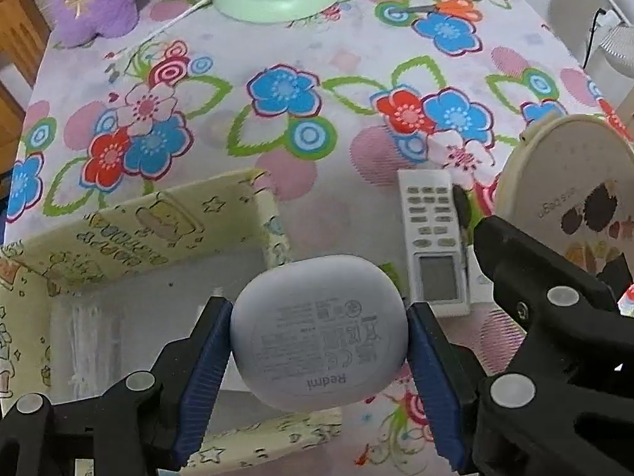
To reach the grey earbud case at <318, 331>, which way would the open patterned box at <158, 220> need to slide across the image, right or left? Right.
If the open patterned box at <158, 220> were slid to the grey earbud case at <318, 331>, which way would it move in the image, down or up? Down.
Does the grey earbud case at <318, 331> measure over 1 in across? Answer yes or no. Yes.
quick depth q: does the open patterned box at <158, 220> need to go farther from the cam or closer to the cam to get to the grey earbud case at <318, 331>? Closer.
